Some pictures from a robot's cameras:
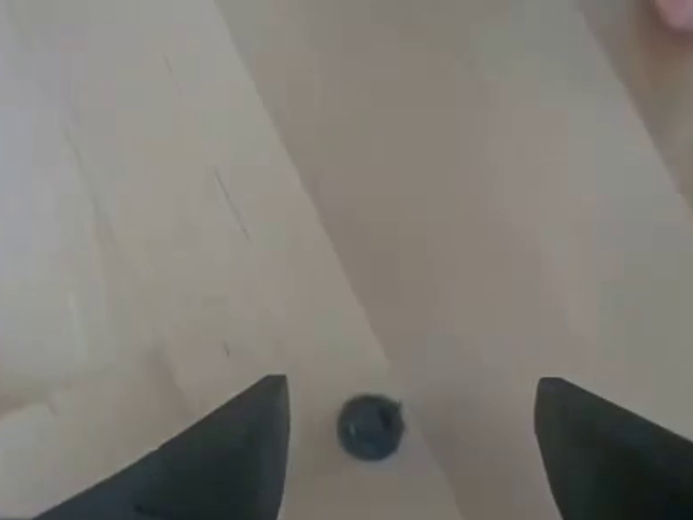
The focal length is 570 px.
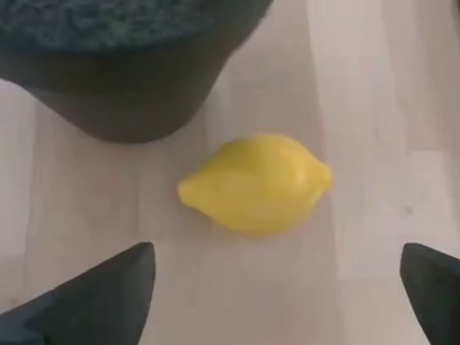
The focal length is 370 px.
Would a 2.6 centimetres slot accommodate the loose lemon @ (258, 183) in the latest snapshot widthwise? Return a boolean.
false

